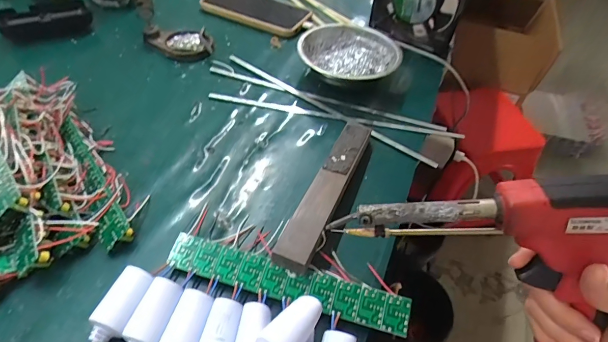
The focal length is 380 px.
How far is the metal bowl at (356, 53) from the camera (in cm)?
49.7
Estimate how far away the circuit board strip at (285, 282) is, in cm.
29.4
